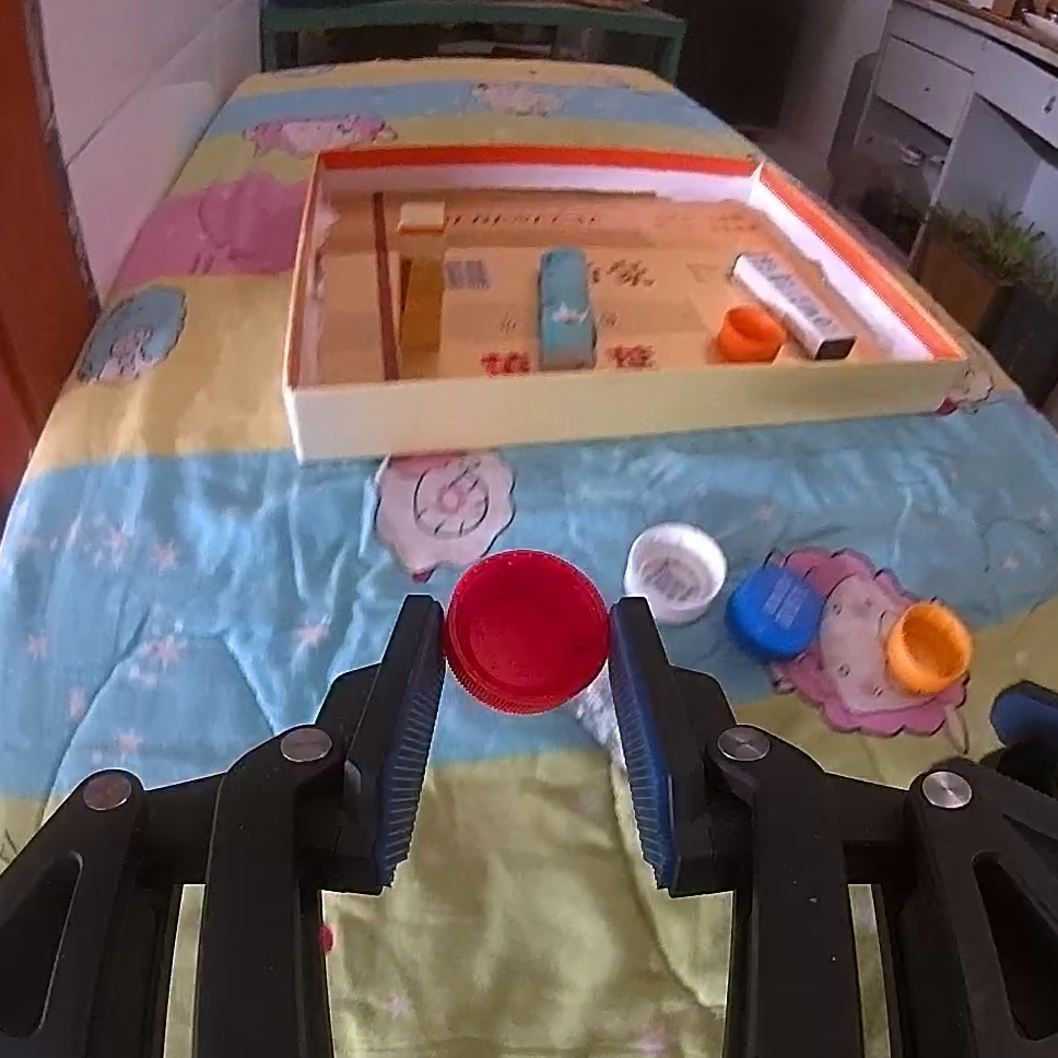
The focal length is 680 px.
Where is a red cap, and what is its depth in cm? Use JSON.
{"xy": [528, 626], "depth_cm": 12.0}
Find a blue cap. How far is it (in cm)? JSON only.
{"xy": [771, 611], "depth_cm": 19.3}
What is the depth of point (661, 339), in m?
0.306
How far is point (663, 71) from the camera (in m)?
1.236
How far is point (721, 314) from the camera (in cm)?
32.7
